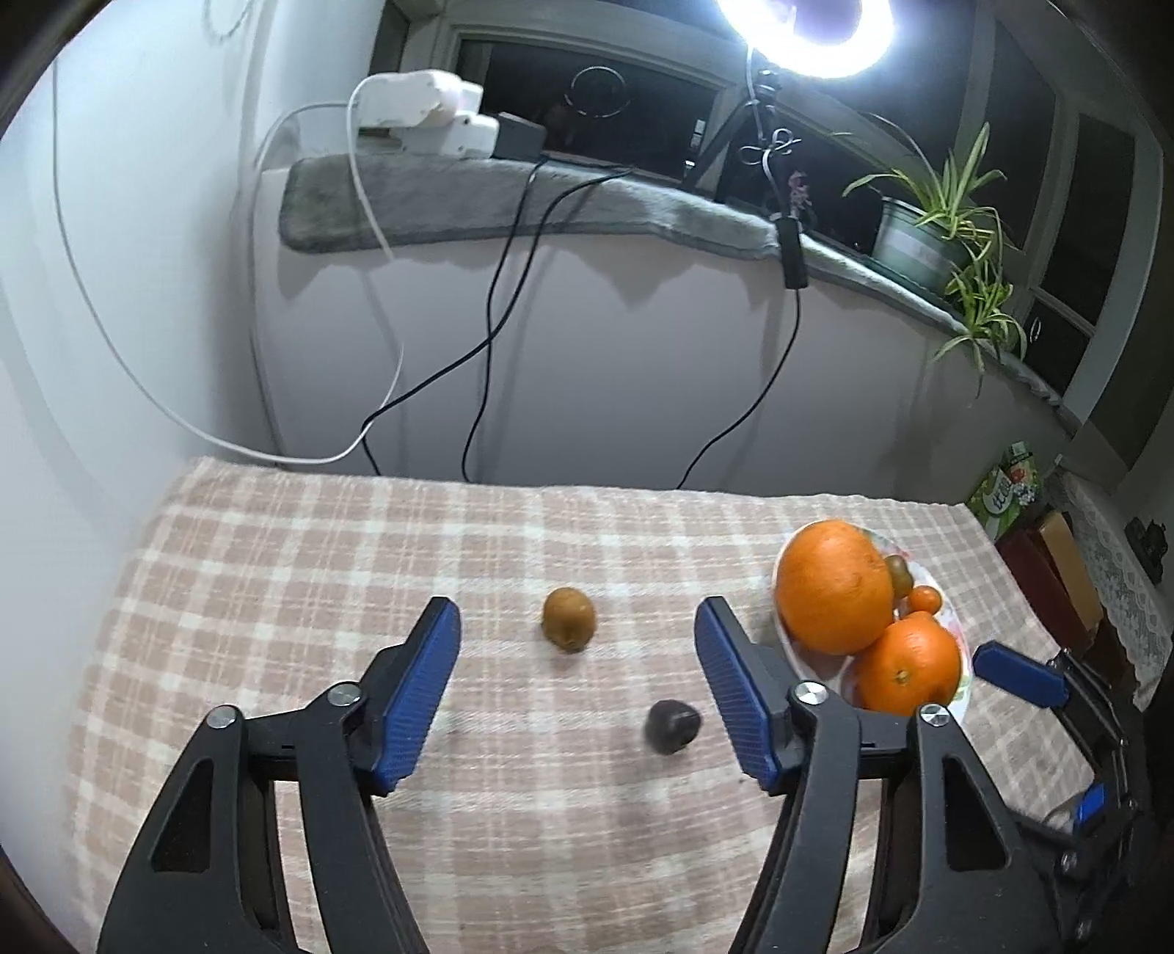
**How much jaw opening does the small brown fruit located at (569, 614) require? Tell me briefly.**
Best guess: 2.6 cm.

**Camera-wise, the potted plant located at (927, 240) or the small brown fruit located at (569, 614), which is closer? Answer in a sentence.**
The small brown fruit is closest.

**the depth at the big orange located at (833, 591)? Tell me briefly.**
18.6 cm from the camera.

